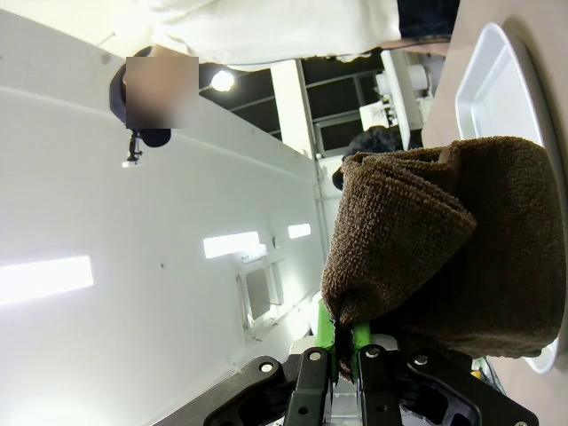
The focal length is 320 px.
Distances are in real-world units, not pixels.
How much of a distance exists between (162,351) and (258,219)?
2.07 metres

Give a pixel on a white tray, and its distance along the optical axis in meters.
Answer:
(497, 83), 0.306 meters

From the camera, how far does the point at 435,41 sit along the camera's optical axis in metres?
0.64

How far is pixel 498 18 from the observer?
234 mm

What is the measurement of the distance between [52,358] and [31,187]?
0.89 m

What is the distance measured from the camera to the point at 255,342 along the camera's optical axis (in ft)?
10.43

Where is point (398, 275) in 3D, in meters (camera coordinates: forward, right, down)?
(0.107, 0.041, 0.018)

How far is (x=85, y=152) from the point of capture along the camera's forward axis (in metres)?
1.69

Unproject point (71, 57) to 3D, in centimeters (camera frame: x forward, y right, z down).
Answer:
(155.5, -130.6, -104.2)

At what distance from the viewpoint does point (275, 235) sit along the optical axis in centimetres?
412.1

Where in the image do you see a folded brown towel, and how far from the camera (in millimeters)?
(443,240), 99 millimeters

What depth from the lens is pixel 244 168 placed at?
3.67m

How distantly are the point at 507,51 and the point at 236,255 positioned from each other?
3.08 m

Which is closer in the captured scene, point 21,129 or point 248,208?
point 21,129

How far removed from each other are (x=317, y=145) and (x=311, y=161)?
330mm

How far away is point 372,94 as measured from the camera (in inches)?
220.53

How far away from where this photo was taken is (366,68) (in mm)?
5569

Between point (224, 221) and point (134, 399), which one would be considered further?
point (224, 221)

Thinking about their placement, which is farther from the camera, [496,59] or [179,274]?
[179,274]
